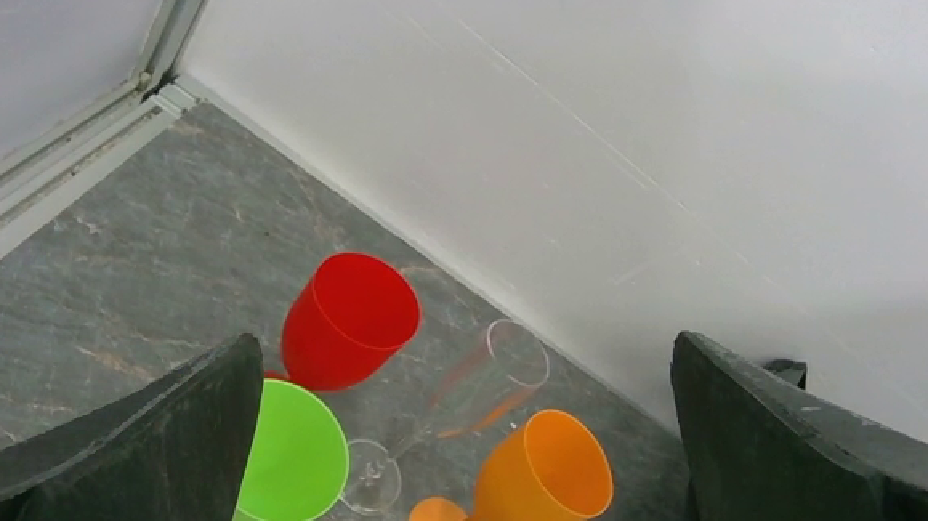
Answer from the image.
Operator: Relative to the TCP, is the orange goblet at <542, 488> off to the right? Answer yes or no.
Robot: yes
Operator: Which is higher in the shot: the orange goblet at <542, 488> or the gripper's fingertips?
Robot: The gripper's fingertips.
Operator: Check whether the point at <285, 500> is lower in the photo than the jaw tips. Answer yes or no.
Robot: Yes.
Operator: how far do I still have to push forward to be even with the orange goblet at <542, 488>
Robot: Approx. 4.0 in.
